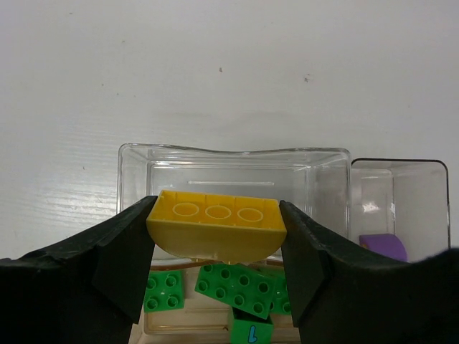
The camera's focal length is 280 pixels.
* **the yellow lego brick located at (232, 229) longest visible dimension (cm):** 6
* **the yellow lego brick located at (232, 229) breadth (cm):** 3
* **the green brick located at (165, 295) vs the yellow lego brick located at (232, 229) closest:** yellow lego brick
